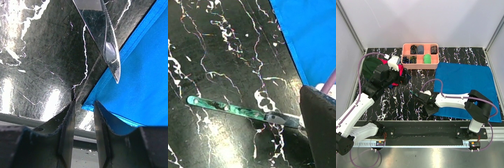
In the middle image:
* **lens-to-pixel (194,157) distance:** 38cm.
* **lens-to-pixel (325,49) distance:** 47cm.
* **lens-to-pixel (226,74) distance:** 41cm.
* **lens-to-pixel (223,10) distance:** 43cm.
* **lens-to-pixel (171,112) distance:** 38cm.
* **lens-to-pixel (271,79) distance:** 43cm.
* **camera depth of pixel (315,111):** 13cm.
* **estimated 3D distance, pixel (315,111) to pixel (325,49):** 36cm.
